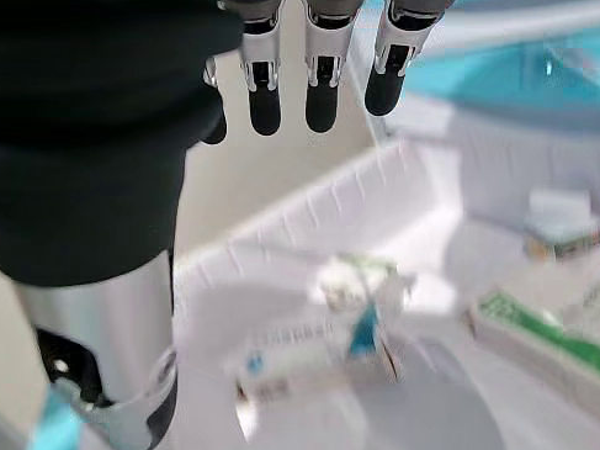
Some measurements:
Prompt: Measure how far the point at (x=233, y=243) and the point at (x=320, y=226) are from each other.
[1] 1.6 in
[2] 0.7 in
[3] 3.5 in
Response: [3]

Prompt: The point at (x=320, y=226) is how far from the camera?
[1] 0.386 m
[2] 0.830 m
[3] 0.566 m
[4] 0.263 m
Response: [1]

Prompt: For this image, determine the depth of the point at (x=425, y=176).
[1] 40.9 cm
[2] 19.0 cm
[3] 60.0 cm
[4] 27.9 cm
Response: [1]

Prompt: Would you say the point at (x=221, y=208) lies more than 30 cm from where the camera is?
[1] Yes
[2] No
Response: [1]

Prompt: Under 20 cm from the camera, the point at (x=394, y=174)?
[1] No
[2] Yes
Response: [1]

